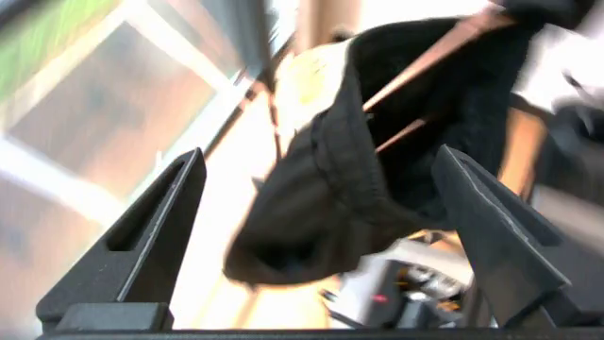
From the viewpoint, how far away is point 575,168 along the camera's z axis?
495 mm

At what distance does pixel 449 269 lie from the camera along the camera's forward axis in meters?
0.961

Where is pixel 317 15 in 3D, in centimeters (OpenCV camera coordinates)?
(8.8, -74.2, 146.4)

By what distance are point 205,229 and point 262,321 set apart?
1.485 ft

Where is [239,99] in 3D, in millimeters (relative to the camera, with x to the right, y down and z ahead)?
(-313, -373, 1609)

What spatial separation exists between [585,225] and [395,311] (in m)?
0.665

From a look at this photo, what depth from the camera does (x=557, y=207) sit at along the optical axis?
0.469 meters

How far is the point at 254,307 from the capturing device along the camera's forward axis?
1.218 meters

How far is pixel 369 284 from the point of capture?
102.9cm

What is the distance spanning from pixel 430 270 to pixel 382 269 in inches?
6.15

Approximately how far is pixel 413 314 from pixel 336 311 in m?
0.247

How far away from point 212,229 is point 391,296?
2.552 feet

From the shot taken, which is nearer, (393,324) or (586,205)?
(586,205)

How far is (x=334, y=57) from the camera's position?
1.395 m

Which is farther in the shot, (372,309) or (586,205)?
(372,309)

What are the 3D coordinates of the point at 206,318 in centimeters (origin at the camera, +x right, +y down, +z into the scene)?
(-36.3, 57.8, 119.7)

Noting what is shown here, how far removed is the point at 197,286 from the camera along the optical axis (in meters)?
1.246

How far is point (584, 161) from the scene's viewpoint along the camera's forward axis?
497 mm

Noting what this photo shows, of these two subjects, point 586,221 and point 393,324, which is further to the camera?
point 393,324

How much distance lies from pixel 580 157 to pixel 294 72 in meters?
1.130

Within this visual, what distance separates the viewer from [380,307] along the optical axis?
100.0 cm
